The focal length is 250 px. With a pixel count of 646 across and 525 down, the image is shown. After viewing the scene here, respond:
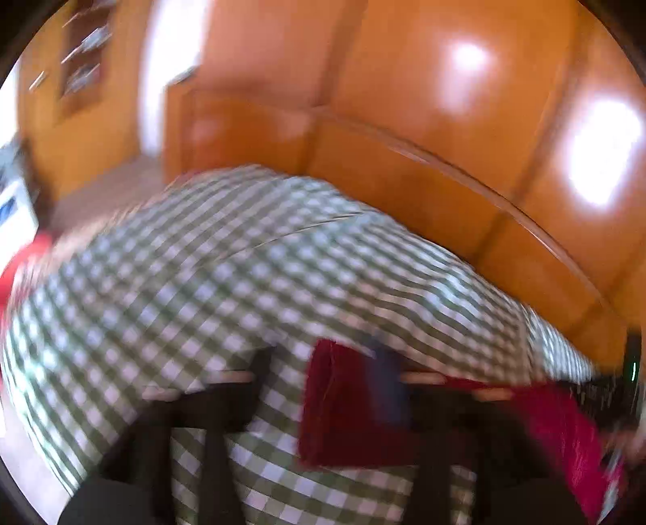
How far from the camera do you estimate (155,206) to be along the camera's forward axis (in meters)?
0.296

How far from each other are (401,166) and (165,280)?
15.07 inches

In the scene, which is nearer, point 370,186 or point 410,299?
point 410,299

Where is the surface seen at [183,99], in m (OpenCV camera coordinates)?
(-0.352, -0.427, 0.449)

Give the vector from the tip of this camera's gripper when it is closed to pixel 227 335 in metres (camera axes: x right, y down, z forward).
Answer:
(-0.085, 0.025, 0.077)

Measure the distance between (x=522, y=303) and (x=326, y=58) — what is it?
556mm

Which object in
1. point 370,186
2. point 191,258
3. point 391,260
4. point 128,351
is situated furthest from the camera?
point 370,186

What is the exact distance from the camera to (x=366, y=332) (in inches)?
9.40

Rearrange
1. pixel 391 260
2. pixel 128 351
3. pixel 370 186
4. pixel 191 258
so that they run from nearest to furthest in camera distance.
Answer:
pixel 128 351 → pixel 191 258 → pixel 391 260 → pixel 370 186

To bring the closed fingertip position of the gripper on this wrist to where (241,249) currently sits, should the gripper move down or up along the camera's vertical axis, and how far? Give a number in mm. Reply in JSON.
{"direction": "up", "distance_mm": 57}

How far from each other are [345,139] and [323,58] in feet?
0.518

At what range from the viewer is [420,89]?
0.292 m

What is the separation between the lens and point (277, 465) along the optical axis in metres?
0.143

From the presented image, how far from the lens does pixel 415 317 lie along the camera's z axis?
0.263 m

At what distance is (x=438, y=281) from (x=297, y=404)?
242 millimetres

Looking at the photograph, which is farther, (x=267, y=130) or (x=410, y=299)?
(x=267, y=130)

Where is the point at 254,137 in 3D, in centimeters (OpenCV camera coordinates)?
(-14.0, -27.3, 45.2)

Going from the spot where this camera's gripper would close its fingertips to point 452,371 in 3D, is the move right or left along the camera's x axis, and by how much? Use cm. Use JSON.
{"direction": "right", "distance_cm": 14.1}

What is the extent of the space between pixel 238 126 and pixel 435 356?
543mm

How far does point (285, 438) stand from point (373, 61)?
49.2cm

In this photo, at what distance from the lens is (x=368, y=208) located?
40.8cm

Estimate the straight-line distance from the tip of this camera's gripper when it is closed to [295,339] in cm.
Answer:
9.7

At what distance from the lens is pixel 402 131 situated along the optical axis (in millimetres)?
346

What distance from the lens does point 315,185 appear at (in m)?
0.418

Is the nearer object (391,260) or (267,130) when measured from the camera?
(391,260)

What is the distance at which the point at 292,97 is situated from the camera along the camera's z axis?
37.4cm

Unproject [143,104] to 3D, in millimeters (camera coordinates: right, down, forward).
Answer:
(-1193, -1098, 1059)
